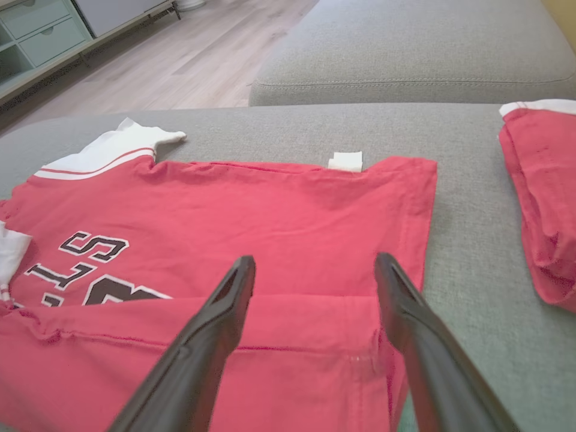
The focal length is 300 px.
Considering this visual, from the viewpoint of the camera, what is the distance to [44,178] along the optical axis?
34.4 cm

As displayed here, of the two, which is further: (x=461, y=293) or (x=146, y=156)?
(x=146, y=156)

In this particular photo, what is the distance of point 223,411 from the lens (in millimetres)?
138

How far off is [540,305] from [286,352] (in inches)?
5.49

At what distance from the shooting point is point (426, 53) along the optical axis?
455 mm

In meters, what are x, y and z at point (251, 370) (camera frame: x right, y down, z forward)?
(-0.018, 0.078, 0.145)

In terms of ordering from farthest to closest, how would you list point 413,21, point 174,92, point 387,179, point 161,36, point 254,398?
point 161,36 → point 174,92 → point 413,21 → point 387,179 → point 254,398

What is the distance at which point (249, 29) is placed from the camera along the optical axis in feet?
6.786

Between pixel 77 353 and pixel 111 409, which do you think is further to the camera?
pixel 77 353

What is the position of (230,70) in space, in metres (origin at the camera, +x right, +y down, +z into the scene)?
(-0.293, -0.744, 1.598)

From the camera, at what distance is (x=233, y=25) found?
2.234m

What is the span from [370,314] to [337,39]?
0.542 metres

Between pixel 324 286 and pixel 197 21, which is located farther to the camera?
pixel 197 21

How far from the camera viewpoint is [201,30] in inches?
90.74

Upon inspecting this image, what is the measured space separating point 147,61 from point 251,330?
2311 millimetres

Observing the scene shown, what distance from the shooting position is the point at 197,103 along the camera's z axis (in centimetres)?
139.8

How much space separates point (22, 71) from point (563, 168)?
246.2 centimetres

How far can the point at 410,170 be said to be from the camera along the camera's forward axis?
200 millimetres

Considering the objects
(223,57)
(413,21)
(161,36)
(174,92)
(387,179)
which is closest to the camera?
(387,179)

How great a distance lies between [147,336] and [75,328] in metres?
0.053

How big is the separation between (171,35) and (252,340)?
2784mm

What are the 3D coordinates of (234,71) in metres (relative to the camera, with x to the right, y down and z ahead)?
(-0.265, -0.726, 1.572)

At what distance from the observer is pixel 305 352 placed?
0.142 meters
